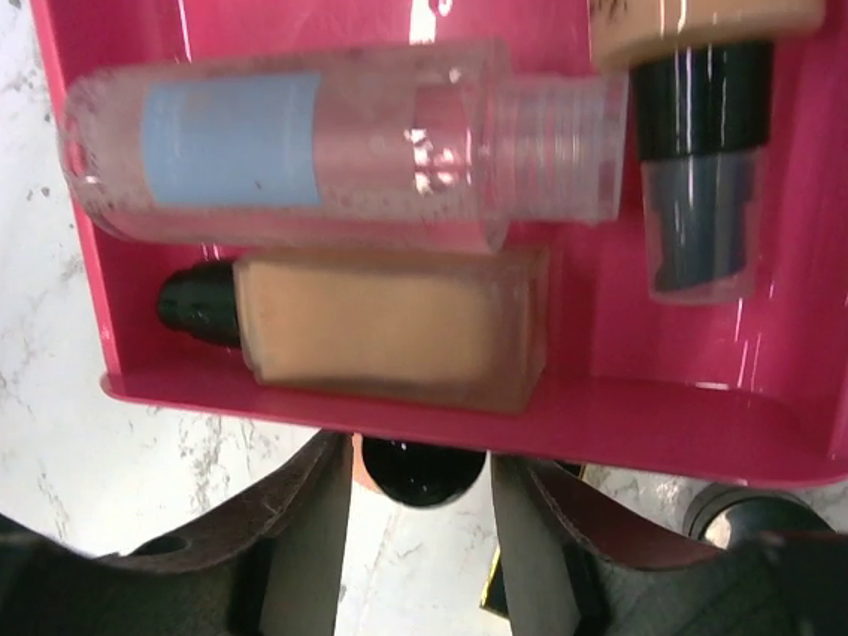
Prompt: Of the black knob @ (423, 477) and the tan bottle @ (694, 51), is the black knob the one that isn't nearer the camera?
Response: Yes.

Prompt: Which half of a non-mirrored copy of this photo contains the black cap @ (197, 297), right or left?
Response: Left.

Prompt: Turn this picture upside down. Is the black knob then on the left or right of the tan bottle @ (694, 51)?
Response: Right.

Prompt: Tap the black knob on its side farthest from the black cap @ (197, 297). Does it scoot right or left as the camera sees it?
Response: Left.

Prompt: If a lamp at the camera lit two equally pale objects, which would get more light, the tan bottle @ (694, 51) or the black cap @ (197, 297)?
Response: The tan bottle.

